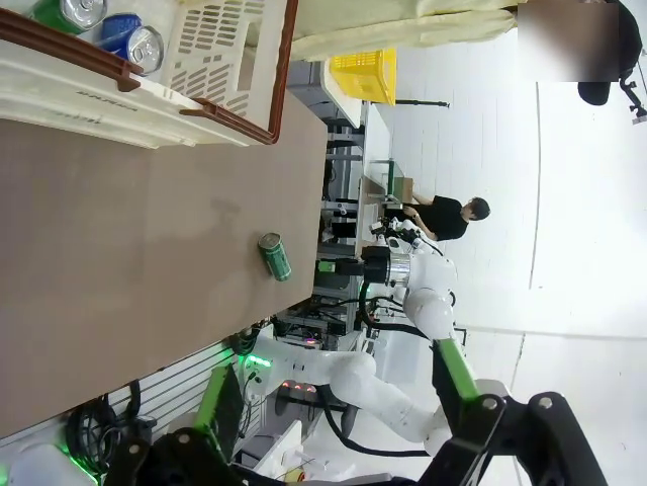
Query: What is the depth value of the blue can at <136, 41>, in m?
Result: 0.267 m
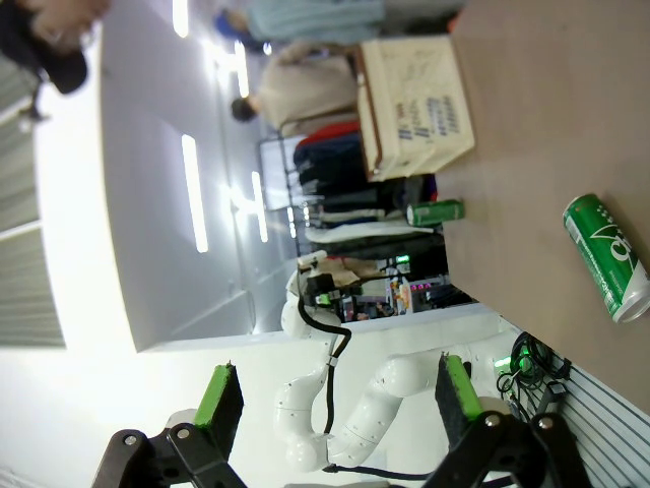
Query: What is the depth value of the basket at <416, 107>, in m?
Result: 0.713 m
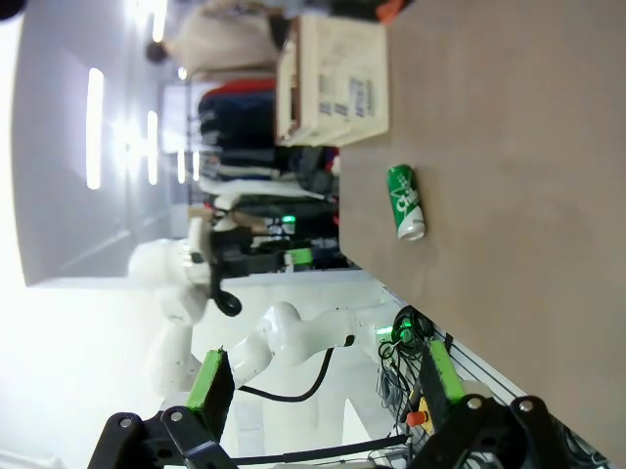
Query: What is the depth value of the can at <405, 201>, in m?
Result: 0.619 m
